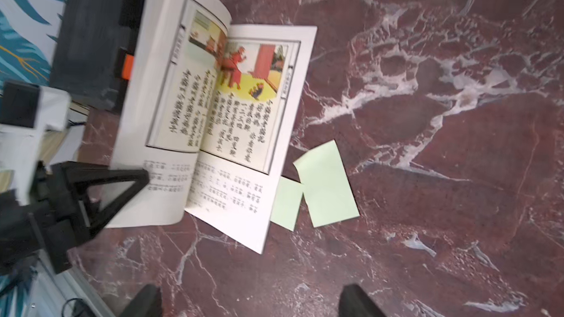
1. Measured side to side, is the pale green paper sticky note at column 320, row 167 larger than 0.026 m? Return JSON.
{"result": true}
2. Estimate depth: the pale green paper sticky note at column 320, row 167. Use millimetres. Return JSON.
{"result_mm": 308}
